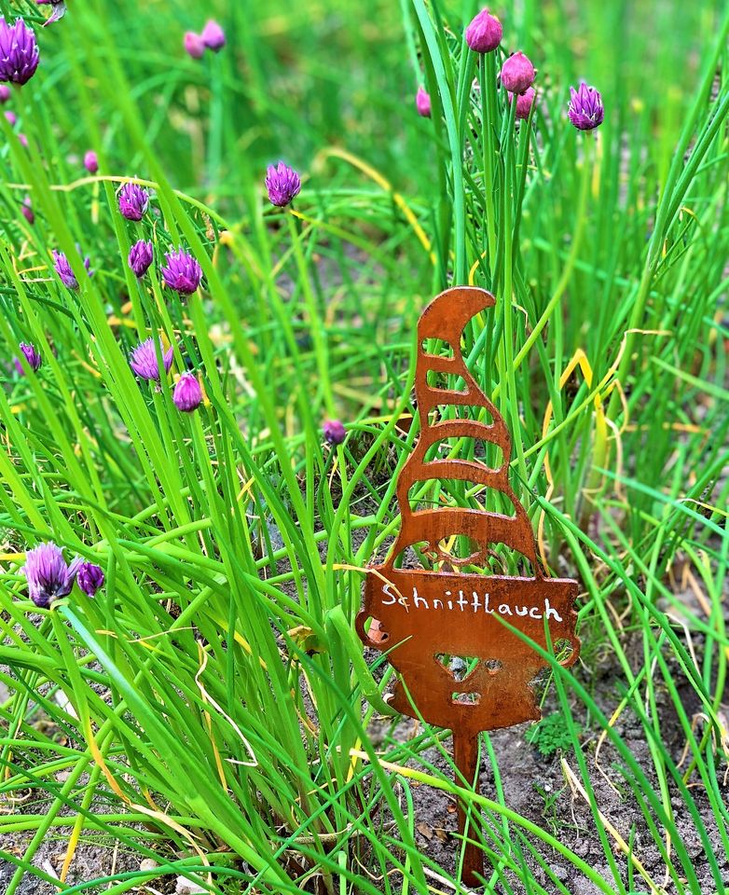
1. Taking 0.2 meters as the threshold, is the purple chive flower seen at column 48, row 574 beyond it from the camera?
Yes.
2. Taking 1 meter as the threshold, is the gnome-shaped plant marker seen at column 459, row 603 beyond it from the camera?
No.
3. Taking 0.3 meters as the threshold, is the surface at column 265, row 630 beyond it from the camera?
Yes.
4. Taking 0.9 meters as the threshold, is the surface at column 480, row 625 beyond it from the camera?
No.
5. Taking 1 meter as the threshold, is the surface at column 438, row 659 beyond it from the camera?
No.
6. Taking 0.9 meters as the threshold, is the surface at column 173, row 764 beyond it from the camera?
No.
